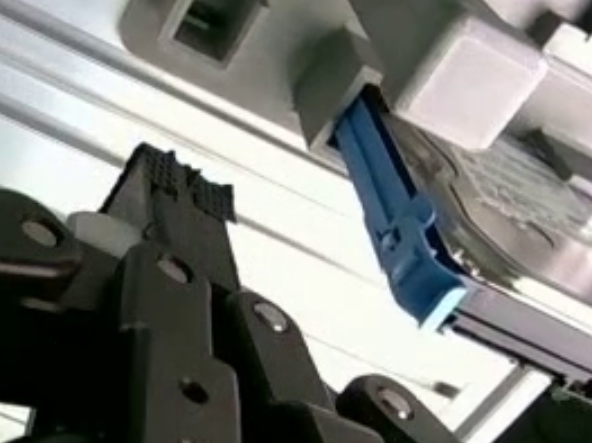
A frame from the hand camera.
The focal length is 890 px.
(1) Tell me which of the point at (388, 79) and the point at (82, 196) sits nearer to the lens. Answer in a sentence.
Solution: I'd say the point at (388, 79).
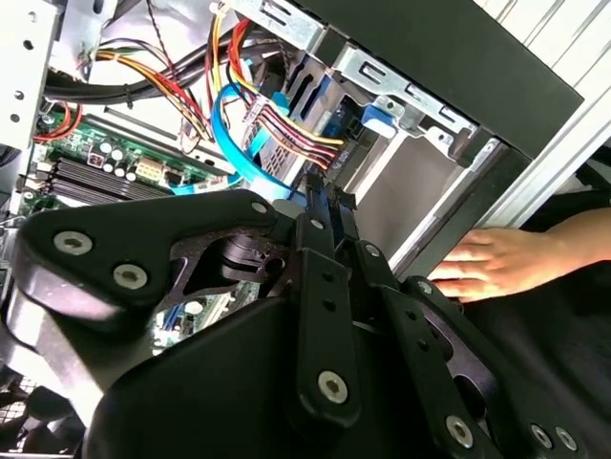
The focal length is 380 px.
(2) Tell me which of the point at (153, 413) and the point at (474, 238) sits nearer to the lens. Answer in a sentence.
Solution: I'd say the point at (153, 413).
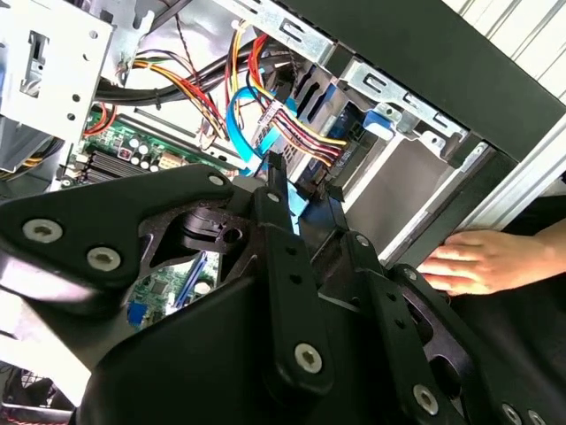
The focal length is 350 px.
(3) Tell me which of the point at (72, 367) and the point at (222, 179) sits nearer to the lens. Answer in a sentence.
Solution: I'd say the point at (72, 367).
